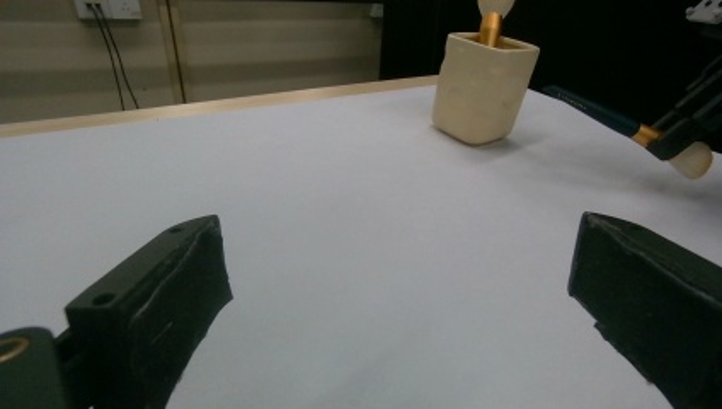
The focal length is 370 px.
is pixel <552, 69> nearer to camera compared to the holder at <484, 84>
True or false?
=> False.
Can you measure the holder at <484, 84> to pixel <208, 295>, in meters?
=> 0.377
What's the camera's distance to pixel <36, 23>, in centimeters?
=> 107.5
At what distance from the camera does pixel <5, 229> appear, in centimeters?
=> 24.5
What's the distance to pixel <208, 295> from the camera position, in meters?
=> 0.082
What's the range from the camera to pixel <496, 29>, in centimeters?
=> 42.0
